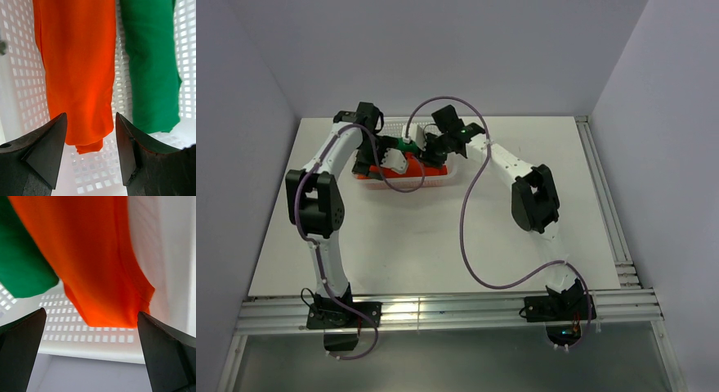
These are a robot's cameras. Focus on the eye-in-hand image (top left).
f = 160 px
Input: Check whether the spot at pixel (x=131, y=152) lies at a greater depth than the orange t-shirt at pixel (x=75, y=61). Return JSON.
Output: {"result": false}
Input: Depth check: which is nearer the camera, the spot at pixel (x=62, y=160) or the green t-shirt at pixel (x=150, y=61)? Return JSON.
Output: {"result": "green t-shirt at pixel (x=150, y=61)"}
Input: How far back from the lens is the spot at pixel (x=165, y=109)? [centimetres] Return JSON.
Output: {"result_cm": 17.6}
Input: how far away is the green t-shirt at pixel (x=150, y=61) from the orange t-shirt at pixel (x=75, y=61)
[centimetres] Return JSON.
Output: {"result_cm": 8.0}
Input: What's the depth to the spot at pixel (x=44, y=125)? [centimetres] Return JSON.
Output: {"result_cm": 11.1}
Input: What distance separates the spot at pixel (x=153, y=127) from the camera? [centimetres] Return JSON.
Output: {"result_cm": 18.1}
